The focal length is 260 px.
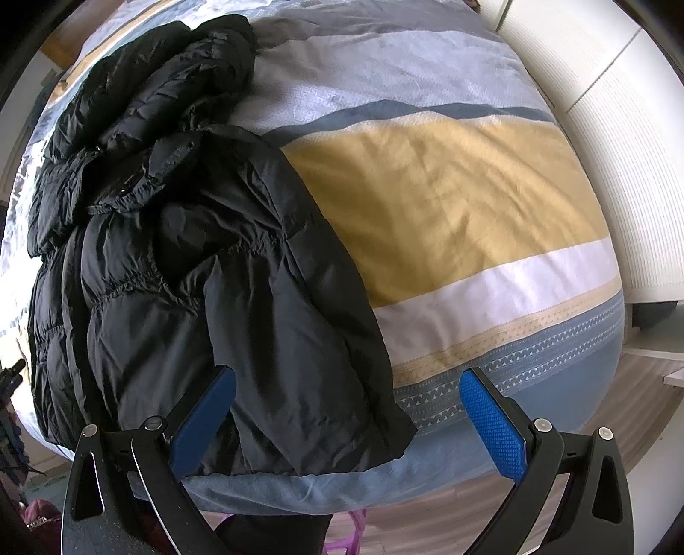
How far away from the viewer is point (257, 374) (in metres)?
0.159

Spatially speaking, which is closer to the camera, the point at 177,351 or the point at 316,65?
the point at 177,351

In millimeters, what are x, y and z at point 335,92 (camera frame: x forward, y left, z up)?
(229, 15, 217)

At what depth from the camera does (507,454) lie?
0.207ft

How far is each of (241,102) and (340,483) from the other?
16.63 inches

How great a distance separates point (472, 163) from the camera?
0.223 metres

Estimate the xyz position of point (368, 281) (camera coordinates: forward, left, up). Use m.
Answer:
(0.215, -0.016, 0.008)

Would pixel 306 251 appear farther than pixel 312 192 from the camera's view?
No

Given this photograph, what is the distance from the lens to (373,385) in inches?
6.43

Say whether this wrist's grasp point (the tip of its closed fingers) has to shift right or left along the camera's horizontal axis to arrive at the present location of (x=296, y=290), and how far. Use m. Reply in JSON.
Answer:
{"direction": "left", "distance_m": 0.035}

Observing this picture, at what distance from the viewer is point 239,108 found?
23.2cm

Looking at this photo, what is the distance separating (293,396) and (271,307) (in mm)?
64

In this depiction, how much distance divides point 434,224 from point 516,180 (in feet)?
0.390

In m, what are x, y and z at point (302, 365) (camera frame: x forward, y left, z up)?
(0.154, 0.029, -0.046)

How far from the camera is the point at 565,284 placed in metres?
0.208

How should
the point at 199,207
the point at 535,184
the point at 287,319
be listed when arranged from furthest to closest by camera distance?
the point at 535,184
the point at 199,207
the point at 287,319

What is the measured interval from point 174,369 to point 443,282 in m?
0.235

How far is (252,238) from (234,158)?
7.4 cm

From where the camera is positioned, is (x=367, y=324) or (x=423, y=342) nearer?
(x=367, y=324)

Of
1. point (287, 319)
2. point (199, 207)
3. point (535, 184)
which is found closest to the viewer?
point (287, 319)

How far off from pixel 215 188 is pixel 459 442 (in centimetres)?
31.9

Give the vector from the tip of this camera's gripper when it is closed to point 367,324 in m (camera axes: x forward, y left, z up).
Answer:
(0.045, -0.011, 0.014)

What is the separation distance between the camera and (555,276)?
20.9cm

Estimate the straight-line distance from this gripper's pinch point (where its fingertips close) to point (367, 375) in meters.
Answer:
0.040

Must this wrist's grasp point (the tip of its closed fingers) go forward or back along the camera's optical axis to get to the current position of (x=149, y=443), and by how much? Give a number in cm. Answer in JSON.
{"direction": "back", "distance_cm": 7.9}

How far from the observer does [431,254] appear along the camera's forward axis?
21.6cm

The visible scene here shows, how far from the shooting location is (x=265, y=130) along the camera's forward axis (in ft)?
0.750
